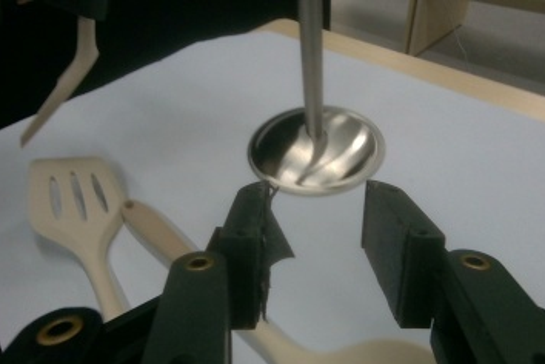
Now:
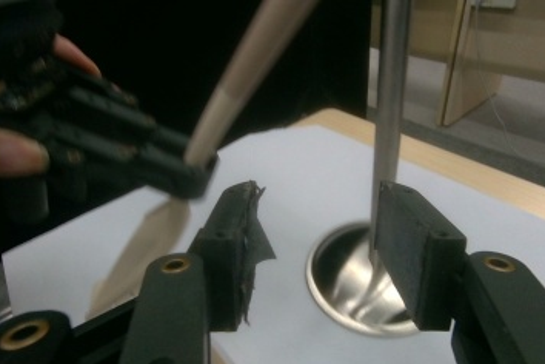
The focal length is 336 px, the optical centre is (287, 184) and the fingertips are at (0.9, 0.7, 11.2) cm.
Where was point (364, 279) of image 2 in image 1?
[306, 157]
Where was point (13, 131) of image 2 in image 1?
out of view
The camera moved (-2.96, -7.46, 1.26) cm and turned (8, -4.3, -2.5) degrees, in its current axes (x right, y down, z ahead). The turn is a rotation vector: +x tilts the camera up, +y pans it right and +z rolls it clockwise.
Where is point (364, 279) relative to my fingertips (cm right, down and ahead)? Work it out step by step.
Same point in image 1: (306, 157)
Lens distortion: small
Without the rotation = (306, 157) rotated by (-8, 4.3, 2.5) degrees = (332, 205)
Parallax in y = 205 − 279 = -74 px
Pixels from centre = 205 − 184 = 21 px
Depth = (focal length × move down − pixels from centre × move ahead) ÷ parallax = (336 × (-7.46) − 21 × 1.26) ÷ (-74) = (-2506.56 − 26.46) ÷ (-74) = -2533.02 ÷ (-74) = 34.2 cm
Right of the camera = (x − centre x) × depth ÷ focal length = (364 − 287) × 34.2 ÷ 336 = 7.8 cm
Down from the camera = (y − centre y) × depth ÷ focal length = (279 − 184) × 34.2 ÷ 336 = 9.7 cm
From the fingertips = (right, down, depth) − fingertips = (7.8, 9.7, 34.2) − (0.9, 0.7, 11.2) = (6.9, 9.0, 23.0) cm
Between the fingers? no
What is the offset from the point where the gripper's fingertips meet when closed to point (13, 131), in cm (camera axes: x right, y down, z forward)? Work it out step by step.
Same point in image 1: out of view, so can't triangulate
Depth by eye ≈ 15.7 cm
Right of the camera ≈ -13.0 cm
Down from the camera ≈ -2.5 cm
From the fingertips = (right, down, depth) − fingertips = (-13.0, -2.5, 15.7) − (0.9, 0.7, 11.2) = (-13.9, -3.2, 4.5) cm
Between the fingers? no
